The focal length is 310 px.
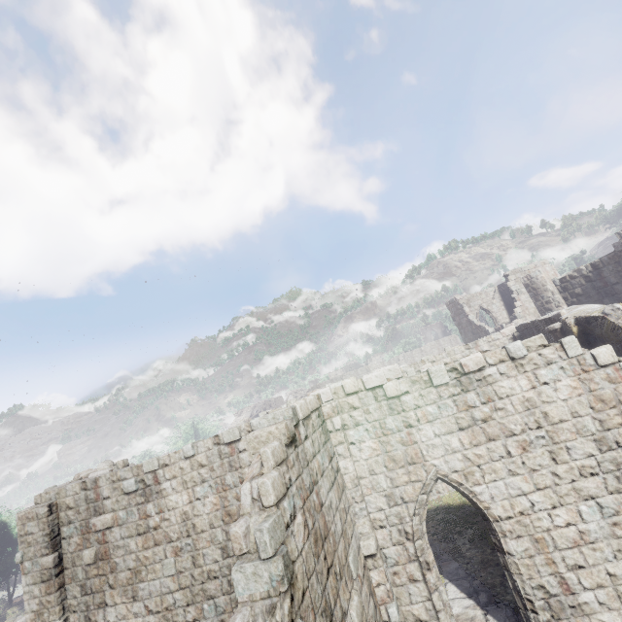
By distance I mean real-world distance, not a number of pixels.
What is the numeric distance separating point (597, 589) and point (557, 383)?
4361 millimetres

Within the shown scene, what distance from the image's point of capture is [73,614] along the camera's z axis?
9.58m

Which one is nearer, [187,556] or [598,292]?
[187,556]

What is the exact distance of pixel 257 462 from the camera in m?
5.41

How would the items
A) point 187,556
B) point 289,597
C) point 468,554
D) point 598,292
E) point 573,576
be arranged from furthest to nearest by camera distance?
point 598,292
point 468,554
point 187,556
point 573,576
point 289,597

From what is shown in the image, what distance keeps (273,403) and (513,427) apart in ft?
225

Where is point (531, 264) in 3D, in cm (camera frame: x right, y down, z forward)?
(1764, -370, 2492)

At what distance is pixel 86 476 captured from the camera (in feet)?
38.7

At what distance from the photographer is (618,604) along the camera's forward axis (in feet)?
21.7

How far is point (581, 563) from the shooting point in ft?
22.6

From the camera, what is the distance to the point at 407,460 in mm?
8000

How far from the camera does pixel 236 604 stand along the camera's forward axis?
8461mm

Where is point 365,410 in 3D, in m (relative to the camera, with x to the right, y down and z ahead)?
(1.50, 2.73, 8.52)

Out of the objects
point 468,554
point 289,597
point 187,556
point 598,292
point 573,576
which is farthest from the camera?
point 598,292

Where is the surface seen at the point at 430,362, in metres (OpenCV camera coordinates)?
(6.58, 2.82, 17.19)

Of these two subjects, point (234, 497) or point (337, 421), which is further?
point (234, 497)

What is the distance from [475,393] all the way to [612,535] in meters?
3.86

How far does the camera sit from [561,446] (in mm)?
7262

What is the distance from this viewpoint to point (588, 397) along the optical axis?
23.9 ft

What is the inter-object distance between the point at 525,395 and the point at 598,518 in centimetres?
287

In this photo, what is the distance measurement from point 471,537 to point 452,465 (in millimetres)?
6885

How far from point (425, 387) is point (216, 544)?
7.45m
